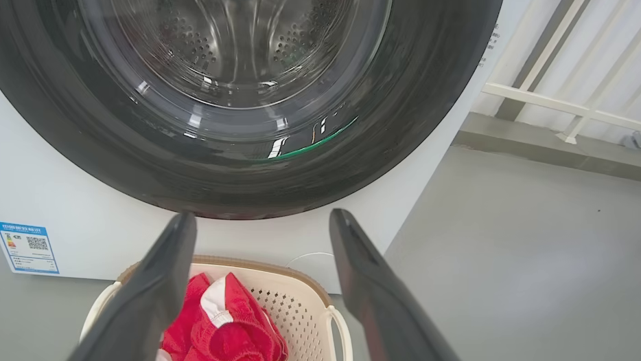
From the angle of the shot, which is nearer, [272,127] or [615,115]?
[272,127]

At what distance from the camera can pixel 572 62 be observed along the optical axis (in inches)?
56.72

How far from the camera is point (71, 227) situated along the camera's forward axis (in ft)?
1.392

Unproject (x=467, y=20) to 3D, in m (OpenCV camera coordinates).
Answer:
(0.141, -0.155, 0.341)

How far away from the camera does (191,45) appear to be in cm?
37.1

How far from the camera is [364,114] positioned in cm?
41.0

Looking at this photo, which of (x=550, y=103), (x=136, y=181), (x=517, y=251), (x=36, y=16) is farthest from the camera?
(x=550, y=103)

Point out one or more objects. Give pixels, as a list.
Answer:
- steel drum (232, 25)

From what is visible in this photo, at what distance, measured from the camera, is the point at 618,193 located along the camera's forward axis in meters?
1.634

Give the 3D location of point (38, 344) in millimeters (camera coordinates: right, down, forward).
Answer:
(-394, 231, 405)

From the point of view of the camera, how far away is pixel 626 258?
4.130 ft

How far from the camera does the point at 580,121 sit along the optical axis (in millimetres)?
1555

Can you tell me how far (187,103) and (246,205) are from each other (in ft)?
0.492

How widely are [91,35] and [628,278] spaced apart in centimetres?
156.4

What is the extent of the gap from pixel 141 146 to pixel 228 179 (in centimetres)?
11.1

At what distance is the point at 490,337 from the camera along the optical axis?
2.450ft

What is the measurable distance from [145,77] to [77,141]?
10.4cm

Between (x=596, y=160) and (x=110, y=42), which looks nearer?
(x=110, y=42)
